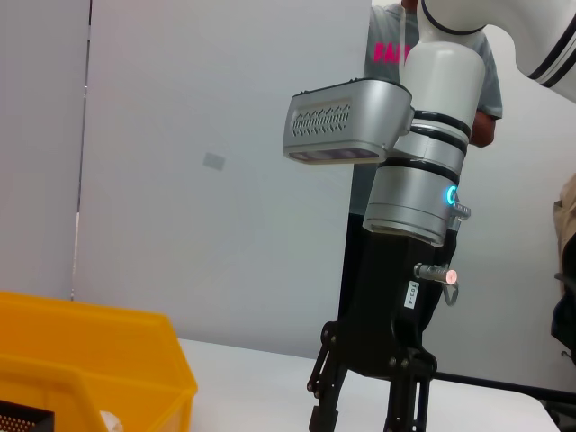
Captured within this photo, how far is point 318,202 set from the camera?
77.7cm

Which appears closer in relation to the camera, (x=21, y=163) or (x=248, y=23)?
(x=21, y=163)

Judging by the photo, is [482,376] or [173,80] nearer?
[173,80]

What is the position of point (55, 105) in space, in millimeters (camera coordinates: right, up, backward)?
(-300, 149, -733)

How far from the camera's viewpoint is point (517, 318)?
251.7cm

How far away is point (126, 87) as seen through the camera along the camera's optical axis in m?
0.80

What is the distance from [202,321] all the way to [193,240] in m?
0.12

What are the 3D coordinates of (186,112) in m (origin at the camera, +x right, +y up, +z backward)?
(-0.137, 0.152, -0.792)

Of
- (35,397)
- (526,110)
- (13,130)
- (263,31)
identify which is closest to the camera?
(35,397)

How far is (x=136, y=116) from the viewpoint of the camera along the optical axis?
802 millimetres

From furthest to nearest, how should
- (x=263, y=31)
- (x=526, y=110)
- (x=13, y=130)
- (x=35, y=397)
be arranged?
(x=526, y=110) → (x=263, y=31) → (x=13, y=130) → (x=35, y=397)

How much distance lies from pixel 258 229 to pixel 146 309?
21.0 cm

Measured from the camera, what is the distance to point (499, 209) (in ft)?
8.05

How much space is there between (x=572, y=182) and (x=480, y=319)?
727mm

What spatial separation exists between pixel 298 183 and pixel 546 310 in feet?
6.96

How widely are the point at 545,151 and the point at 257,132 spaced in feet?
6.56

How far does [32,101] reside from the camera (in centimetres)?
67.7

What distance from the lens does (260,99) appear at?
0.78m

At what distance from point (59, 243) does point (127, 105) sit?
22.0cm

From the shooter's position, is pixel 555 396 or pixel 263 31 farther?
pixel 555 396

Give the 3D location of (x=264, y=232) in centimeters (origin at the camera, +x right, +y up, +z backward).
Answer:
(-2.6, -2.1, -79.1)

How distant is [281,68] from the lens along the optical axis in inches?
30.27

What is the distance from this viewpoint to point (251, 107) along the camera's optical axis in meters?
0.78
